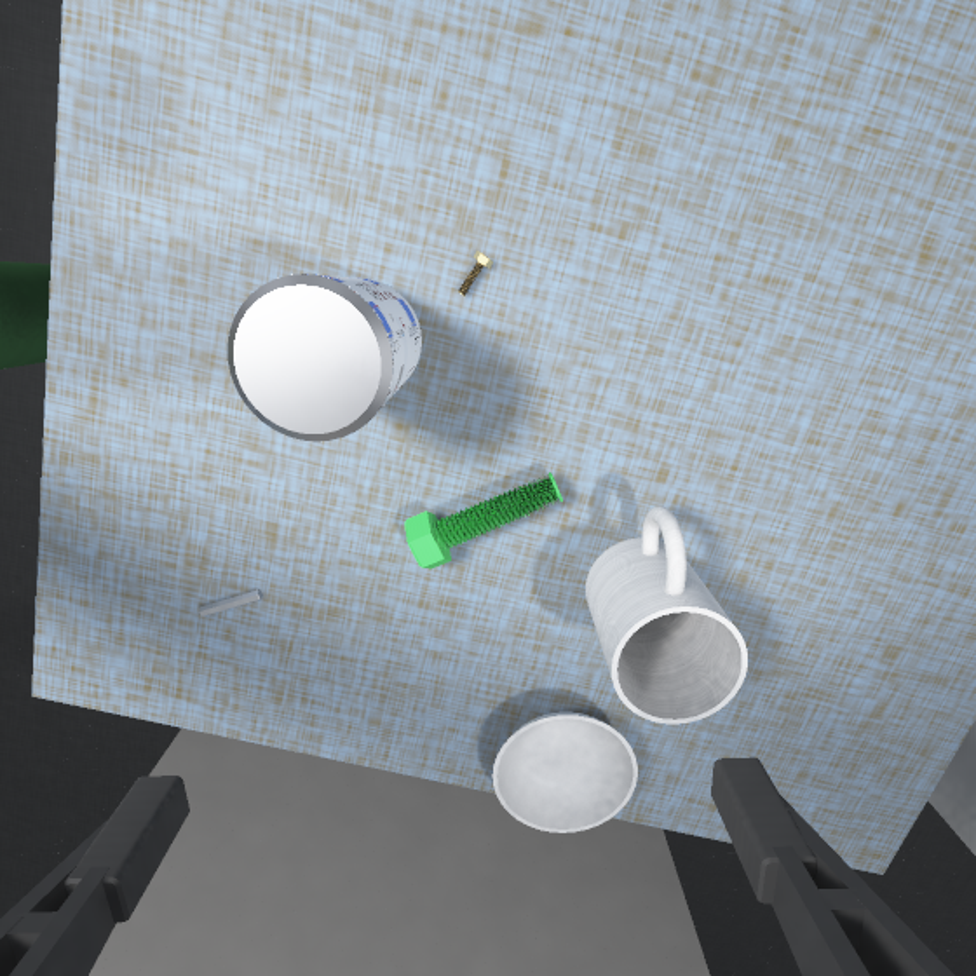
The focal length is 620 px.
(1) how much the gripper must go left-right, up-down and front-back for touching the can (mm)?
Solution: Shift 57 millimetres to the left, 63 millimetres up and 156 millimetres forward.
(2) to point at the bolt @ column 474, row 271 how must the gripper move in left right and up down
I need it in mm.
Solution: It needs 1 millimetre to the right and 97 millimetres up.
(3) pointing line of jaws within 30 millimetres of the bolt @ column 474, row 521
Write 1 for yes and 0 for no.
Solution: 0
(4) Estimate how far from the lens the bolt @ column 474, row 521 is. I need it in mm.
Solution: 371 millimetres or so.
(5) How far to go forward till I'm level with the driver bit (mm)?
Solution: Estimated 272 millimetres.
